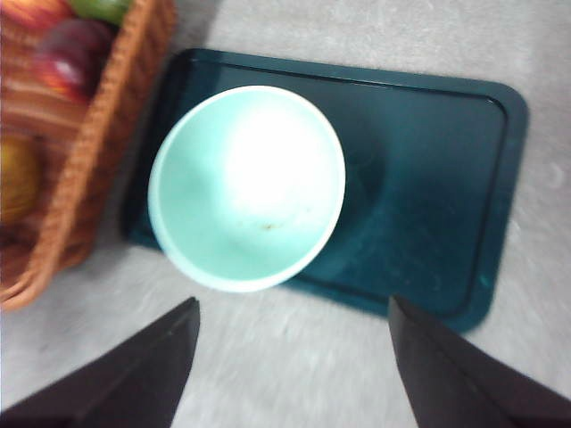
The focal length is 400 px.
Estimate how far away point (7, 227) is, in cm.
33.3
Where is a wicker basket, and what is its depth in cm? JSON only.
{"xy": [82, 140], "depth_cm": 26.6}
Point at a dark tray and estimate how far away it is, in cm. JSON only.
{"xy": [433, 143], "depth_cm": 26.4}
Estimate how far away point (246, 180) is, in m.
0.29
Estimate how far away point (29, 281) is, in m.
0.26
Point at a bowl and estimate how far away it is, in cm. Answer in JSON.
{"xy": [246, 185], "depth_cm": 29.1}
